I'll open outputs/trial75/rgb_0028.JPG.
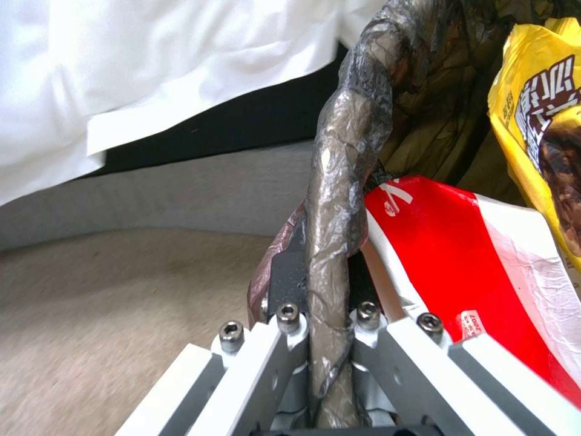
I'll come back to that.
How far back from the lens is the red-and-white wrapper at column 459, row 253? Around 16.7 centimetres.
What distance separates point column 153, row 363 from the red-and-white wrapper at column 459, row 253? Around 43.0 centimetres.
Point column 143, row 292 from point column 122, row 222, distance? Around 10.5 centimetres.
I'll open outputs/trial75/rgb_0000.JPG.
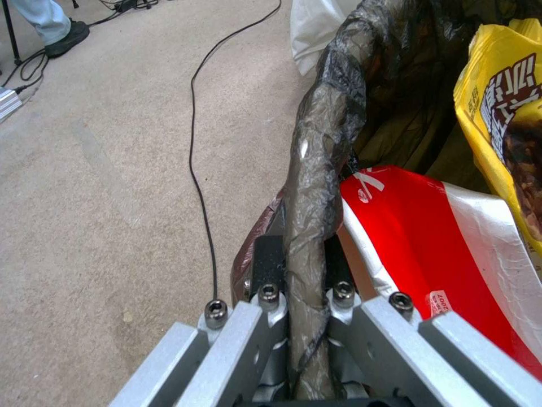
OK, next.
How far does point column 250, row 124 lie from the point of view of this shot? Around 69.3 centimetres.
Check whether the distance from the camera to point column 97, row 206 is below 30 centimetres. No.
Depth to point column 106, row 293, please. Around 49.0 centimetres.
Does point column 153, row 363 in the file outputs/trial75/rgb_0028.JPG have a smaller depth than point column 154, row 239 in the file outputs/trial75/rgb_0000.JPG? Yes.
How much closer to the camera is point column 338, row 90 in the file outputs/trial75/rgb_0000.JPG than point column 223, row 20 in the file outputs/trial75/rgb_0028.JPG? 13.6 centimetres.
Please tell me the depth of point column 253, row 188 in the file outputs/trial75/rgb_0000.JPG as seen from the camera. Around 56.9 centimetres.
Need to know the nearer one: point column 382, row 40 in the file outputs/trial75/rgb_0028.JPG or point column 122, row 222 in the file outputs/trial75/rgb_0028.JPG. Point column 382, row 40 in the file outputs/trial75/rgb_0028.JPG.
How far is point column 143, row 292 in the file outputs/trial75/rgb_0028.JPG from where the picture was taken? Around 49.8 centimetres.
